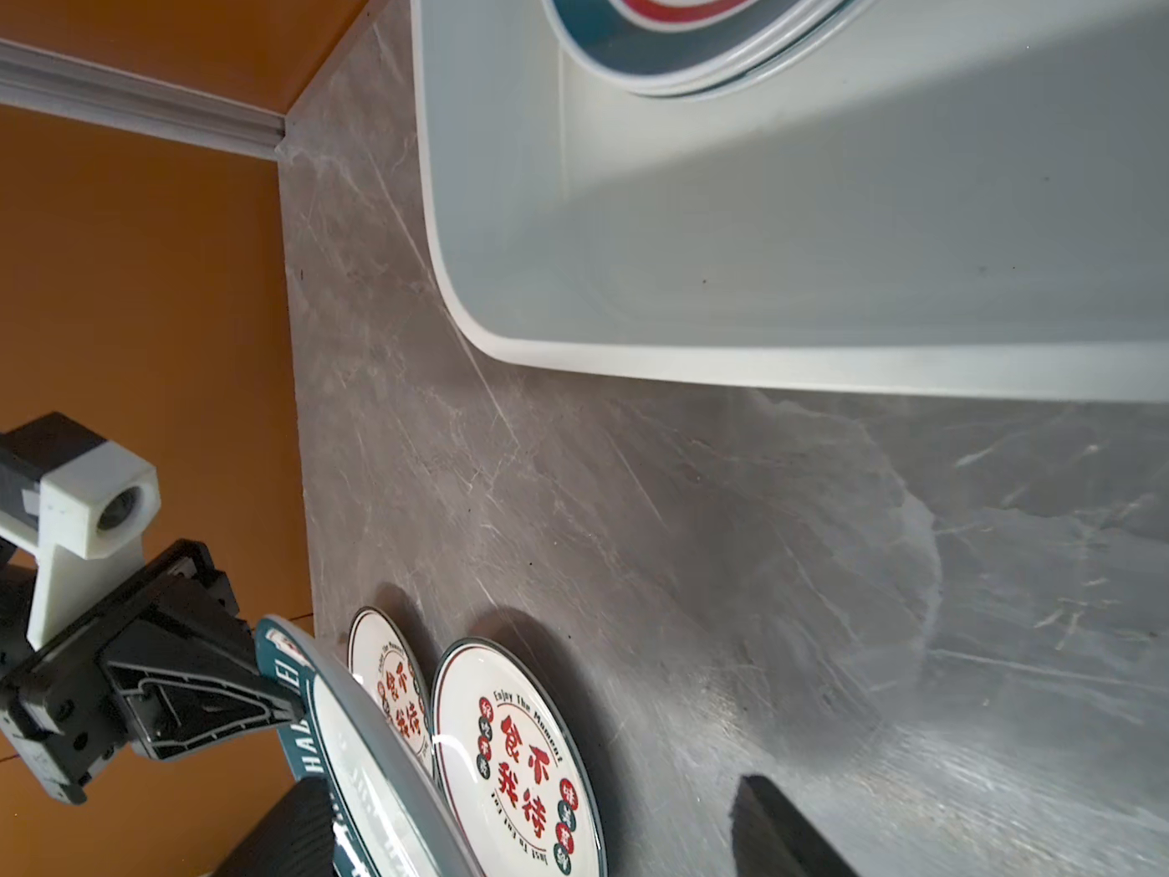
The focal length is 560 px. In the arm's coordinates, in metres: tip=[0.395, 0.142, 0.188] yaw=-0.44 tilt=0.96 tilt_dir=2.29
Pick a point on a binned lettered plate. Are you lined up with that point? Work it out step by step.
Binned lettered plate: pixel (512, 776)
Going straight down, the gripper lands at: (912, 590)
Offset right in the picture ≈ -0.243 m
Offset up in the picture ≈ -0.192 m
Picture right, in the arm's axes = (cos(yaw), sin(yaw)) = (cos(-0.44), sin(-0.44)) = (0.905, -0.426)
Picture up, in the arm's axes = (-sin(yaw), cos(yaw)) = (0.426, 0.905)
Move = offset right × picture right + offset up × picture up = -0.243 × (0.905, -0.426) + (-0.192) × (0.426, 0.905) = (-0.302, -0.070) m
New position = tip + move = (0.395, 0.142) + (-0.302, -0.070) = (0.093, 0.072) m
Distance to move = √((-0.302)² + (-0.070)²) = 0.310 m
Lined up (within 0.02 m)? 0.310 ≥ 0.02, so no
